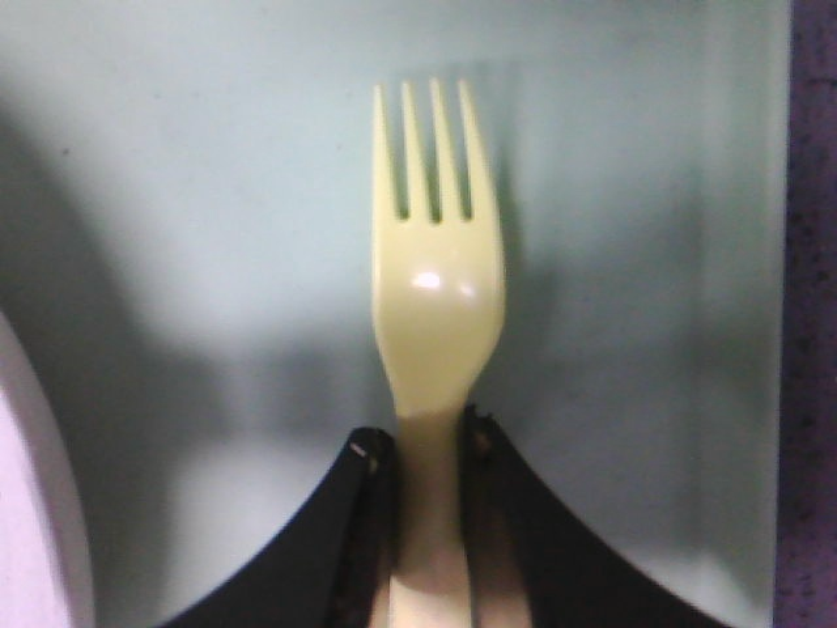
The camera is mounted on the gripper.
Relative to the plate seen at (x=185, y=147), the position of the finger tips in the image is lower.
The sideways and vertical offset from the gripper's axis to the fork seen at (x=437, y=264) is 0.00 metres to the right and 0.04 metres up.
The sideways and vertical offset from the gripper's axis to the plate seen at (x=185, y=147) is 0.05 metres to the left and 0.05 metres up.
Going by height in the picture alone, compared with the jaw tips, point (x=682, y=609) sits lower.
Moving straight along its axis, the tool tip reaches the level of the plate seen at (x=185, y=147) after 0.03 metres.
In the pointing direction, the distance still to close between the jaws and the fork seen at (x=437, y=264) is 0.01 metres.
